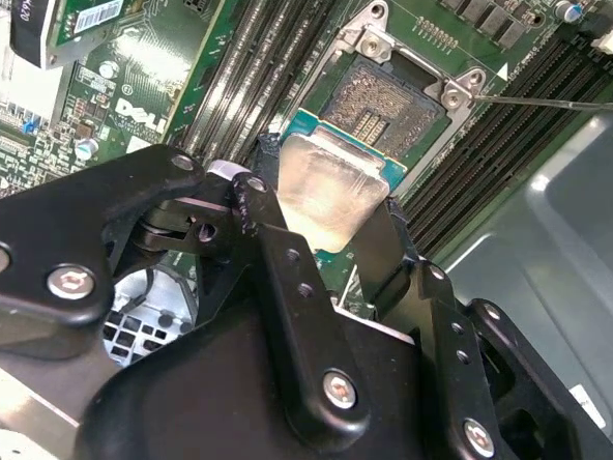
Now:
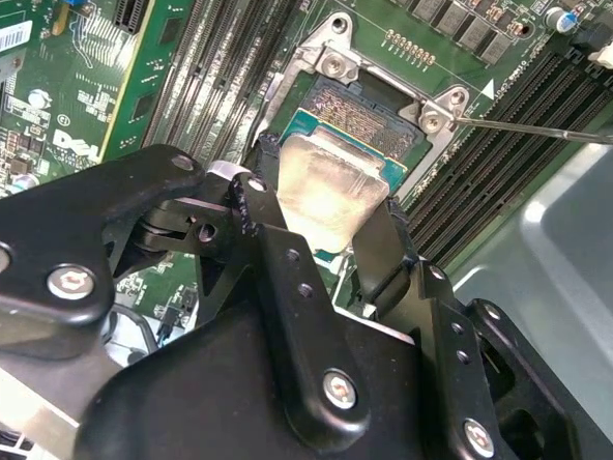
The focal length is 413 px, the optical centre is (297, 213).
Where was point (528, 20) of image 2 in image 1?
[540, 11]
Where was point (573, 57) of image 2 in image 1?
[577, 43]
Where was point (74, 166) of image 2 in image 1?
[131, 132]
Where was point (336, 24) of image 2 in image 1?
[374, 10]
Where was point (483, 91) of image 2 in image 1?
[498, 73]
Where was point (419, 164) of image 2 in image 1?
[439, 138]
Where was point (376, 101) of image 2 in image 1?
[405, 79]
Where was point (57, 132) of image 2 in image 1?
[120, 100]
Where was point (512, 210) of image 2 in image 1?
[519, 183]
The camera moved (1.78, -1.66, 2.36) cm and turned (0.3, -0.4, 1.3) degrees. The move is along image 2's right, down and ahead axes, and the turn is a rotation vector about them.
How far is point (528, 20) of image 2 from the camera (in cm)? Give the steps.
In image 1: (540, 11)
Lens distortion: small
Without the rotation = (540, 11) rotated by (-0.3, 0.4, -1.3) degrees = (539, 7)
Disparity in y = 7 - 20 = -13 px
Pixels from centre = 7 - 213 = -206 px
Depth = (focal length * move down - pixels from centre * move ahead) / disparity = (413 * (-1.66) - (-206) * 2.36) / (-13) = (-685.58 - (-486.16)) / (-13) = -199.42 / (-13) = 15.3 cm
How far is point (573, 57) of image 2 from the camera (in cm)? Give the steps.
In image 1: (577, 43)
Lens distortion: small
Without the rotation = (577, 43) rotated by (-0.3, 0.4, -1.3) degrees = (577, 38)
Disparity in y = 38 - 57 = -19 px
Pixels from centre = 38 - 213 = -175 px
Depth = (focal length * move down - pixels from centre * move ahead) / disparity = (413 * (-1.66) - (-175) * 2.36) / (-19) = (-685.58 - (-413)) / (-19) = -272.58 / (-19) = 14.3 cm
